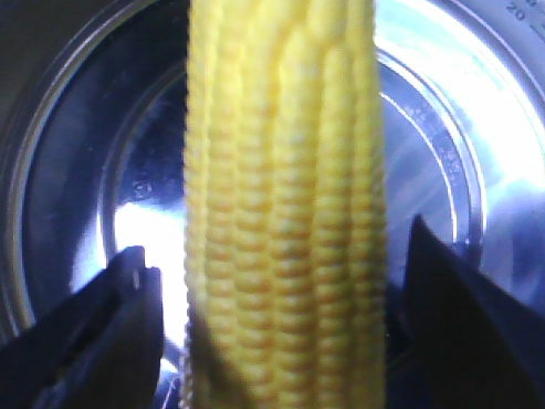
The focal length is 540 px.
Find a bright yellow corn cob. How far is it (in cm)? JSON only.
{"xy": [287, 253], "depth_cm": 10.2}
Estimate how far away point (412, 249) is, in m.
0.109
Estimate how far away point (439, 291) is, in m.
0.096
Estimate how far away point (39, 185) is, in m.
0.173
